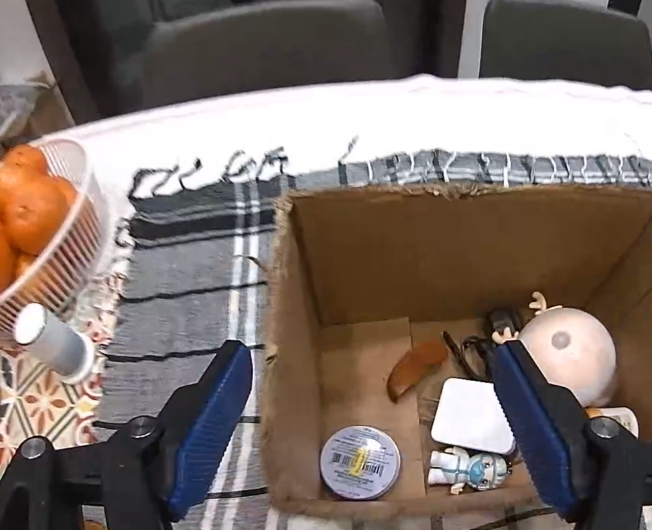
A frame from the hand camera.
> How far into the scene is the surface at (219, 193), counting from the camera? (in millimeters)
425 mm
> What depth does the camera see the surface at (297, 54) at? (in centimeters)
52.4 cm
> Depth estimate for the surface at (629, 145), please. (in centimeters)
42.1 cm
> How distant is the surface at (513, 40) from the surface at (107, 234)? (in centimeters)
63.6 cm
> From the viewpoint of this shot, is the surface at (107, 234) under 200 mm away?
no
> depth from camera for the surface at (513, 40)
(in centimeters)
52.3 cm
